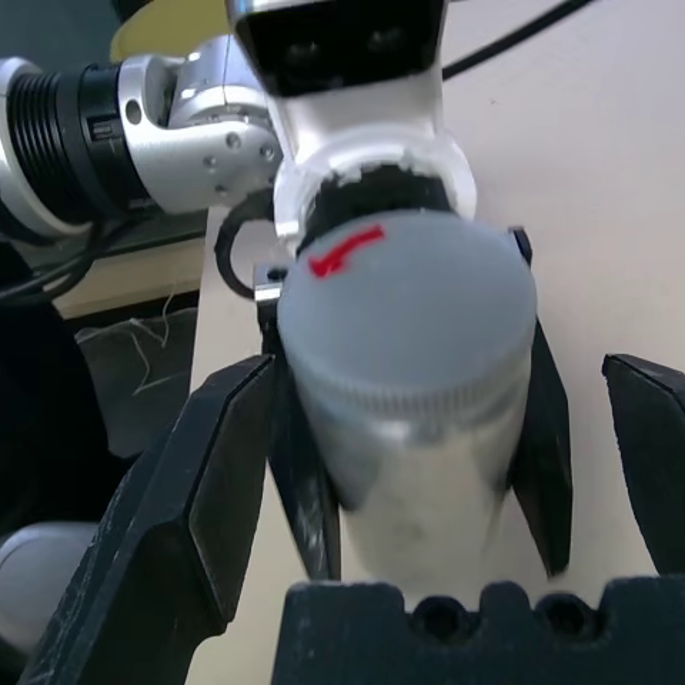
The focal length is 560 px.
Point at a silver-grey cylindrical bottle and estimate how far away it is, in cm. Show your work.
Pixel: (407, 307)
Edges: (314, 432), (530, 360)
Span in pixels = √((530 - 314)² + (432 - 360)²) = 228 px
Real span ≈ 4.8 cm
Depth = focal length · real span / span in pixels = 560 · 4.8 / 228 = 11.8 cm
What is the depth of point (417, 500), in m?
0.123
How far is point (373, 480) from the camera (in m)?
0.120
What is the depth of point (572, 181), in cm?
40.7
